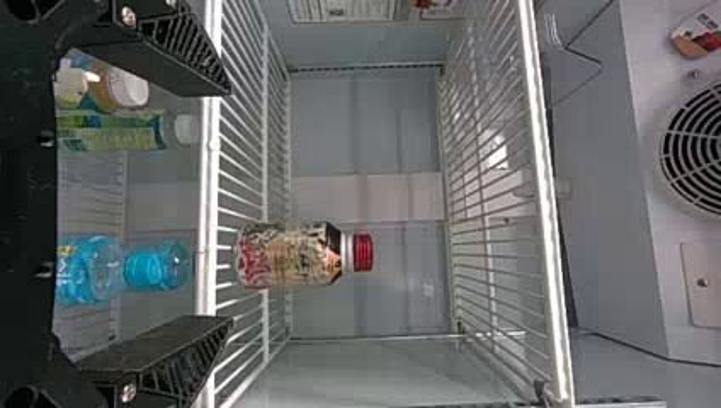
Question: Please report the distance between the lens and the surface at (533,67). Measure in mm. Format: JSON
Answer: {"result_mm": 319}

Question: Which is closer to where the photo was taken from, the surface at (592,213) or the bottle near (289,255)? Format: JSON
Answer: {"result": "bottle near (289,255)"}

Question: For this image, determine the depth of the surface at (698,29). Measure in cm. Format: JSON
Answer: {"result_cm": 43.1}

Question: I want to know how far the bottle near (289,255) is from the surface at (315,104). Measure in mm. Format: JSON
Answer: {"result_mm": 396}

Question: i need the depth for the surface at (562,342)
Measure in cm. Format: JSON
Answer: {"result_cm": 29.6}

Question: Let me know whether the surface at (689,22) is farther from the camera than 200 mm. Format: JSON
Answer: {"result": true}

